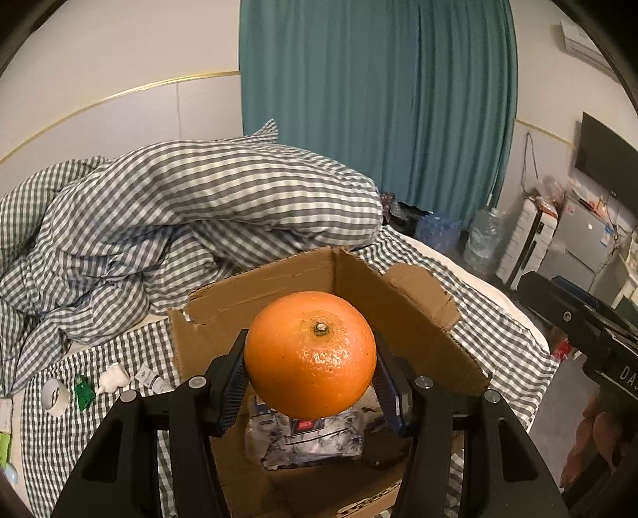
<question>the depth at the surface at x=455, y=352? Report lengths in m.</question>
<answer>Approximately 0.20 metres.</answer>
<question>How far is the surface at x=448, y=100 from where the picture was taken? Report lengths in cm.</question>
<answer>Approximately 146 centimetres.</answer>
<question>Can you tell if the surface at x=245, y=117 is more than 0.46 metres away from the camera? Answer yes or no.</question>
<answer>Yes.</answer>
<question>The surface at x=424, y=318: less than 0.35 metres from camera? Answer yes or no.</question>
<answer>Yes.</answer>
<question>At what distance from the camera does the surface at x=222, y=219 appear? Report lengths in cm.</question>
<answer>Approximately 35 centimetres.</answer>
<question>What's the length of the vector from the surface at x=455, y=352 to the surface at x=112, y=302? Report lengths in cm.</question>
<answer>Approximately 57 centimetres.</answer>
